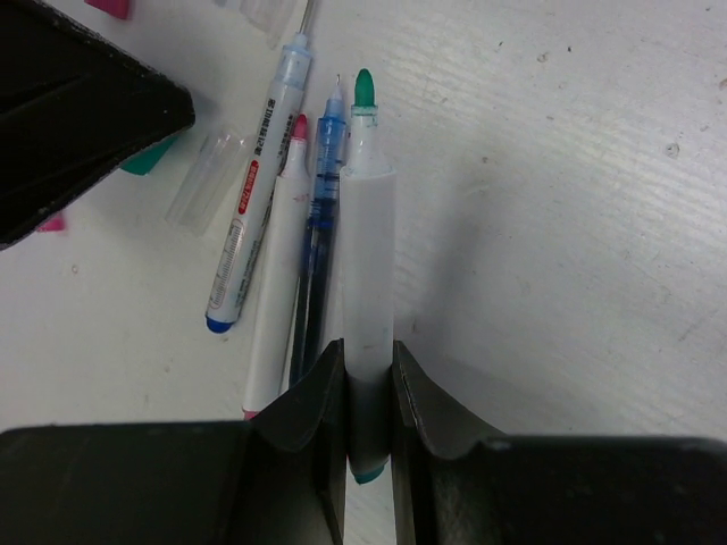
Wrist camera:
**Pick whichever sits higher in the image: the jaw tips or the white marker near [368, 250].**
the white marker near [368, 250]

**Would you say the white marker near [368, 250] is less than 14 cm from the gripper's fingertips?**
yes

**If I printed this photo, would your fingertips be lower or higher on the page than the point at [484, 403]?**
higher

